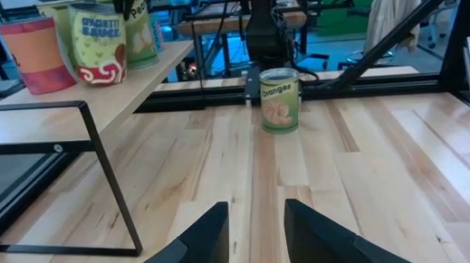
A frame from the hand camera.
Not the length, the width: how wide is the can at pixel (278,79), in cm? about 6.5 cm
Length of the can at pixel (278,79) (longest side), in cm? about 11.2 cm
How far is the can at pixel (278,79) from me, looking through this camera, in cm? about 48.7 cm
